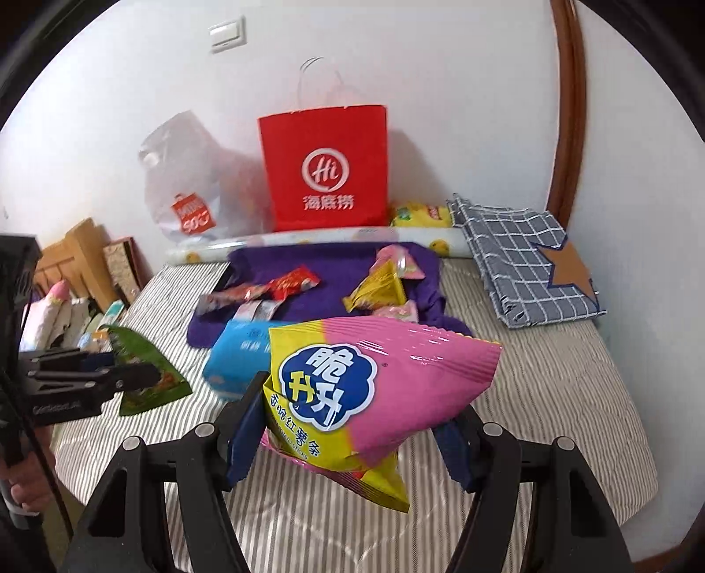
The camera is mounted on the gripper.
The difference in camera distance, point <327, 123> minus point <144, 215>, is -23.7cm.
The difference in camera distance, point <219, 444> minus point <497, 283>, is -29.8cm.
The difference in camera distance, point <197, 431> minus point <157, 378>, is -9.2cm.
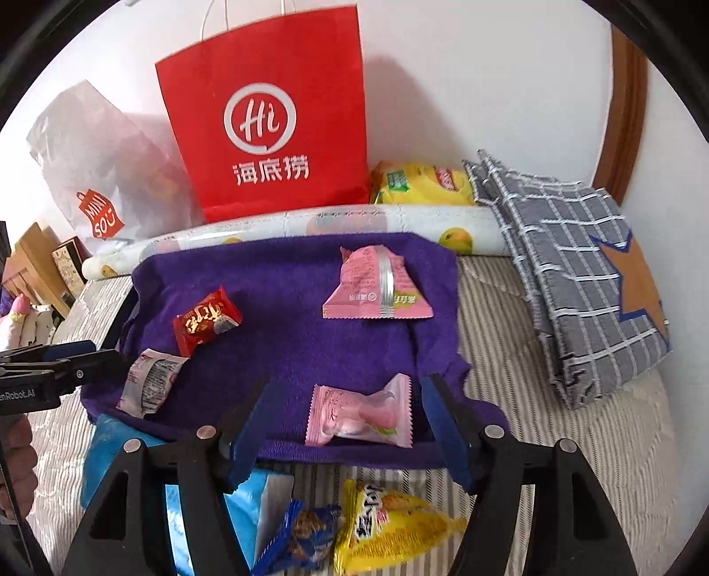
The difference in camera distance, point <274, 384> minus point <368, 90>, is -18.9cm.
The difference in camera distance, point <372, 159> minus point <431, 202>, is 7.3cm.
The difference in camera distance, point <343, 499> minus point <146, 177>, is -10.7cm.
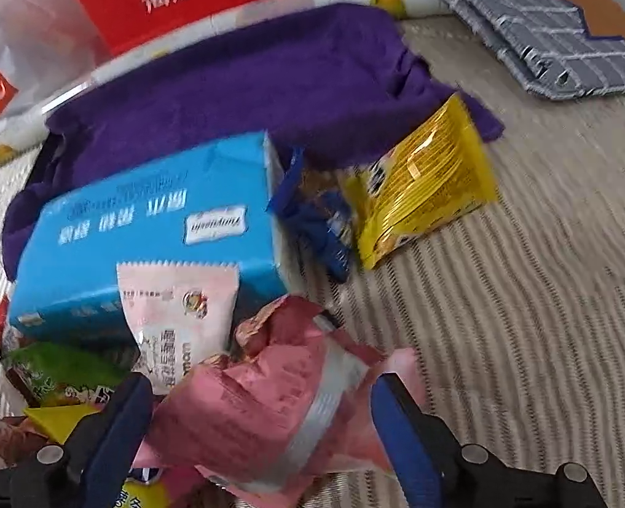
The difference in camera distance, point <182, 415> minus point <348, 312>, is -8.3cm.
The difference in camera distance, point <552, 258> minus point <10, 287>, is -6.7cm.
